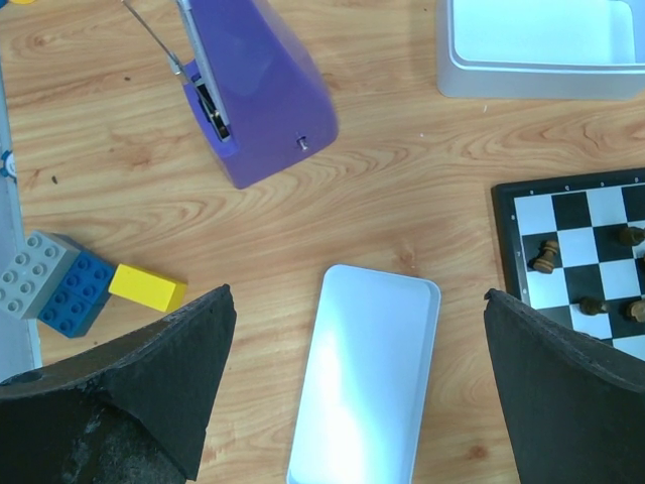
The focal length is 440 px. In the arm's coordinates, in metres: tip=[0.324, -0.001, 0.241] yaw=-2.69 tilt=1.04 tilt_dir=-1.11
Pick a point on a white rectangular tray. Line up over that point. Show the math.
White rectangular tray: at (378, 310)
Going straight down, the gripper lands at: (360, 305)
Offset right in the picture ~ 0.016 m
Offset up in the picture ~ -0.004 m
Picture right, in the arm's axes = (cos(yaw), sin(yaw)) = (cos(-2.69), sin(-2.69)) = (-0.900, -0.436)
Picture up, in the arm's axes = (-sin(yaw), cos(yaw)) = (0.436, -0.900)
Move = offset right * picture right + offset up * picture up = 0.016 * (-0.900, -0.436) + (-0.004) * (0.436, -0.900) = (-0.016, -0.003) m
Target = tip + move = (0.324, -0.001) + (-0.016, -0.003) = (0.308, -0.004) m
Distance to move = sqrt((-0.016)**2 + (-0.003)**2) = 0.016 m
Lined up to begin with (within 0.02 m)? 0.016 < 0.02, so yes
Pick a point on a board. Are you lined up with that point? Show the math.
Board: at (573, 211)
Going straight down, the gripper lands at: (360, 305)
Offset right in the picture ~ 0.183 m
Offset up in the picture ~ 0.082 m
Picture right, in the arm's axes = (cos(yaw), sin(yaw)) = (cos(-2.69), sin(-2.69)) = (-0.900, -0.436)
Picture up, in the arm's axes = (-sin(yaw), cos(yaw)) = (0.436, -0.900)
Move = offset right * picture right + offset up * picture up = 0.183 * (-0.900, -0.436) + 0.082 * (0.436, -0.900) = (-0.129, -0.154) m
Target = tip + move = (0.324, -0.001) + (-0.129, -0.154) = (0.195, -0.155) m
Distance to move = sqrt((-0.129)**2 + (-0.154)**2) = 0.201 m
Lined up (within 0.02 m)? 0.201 >= 0.02, so no
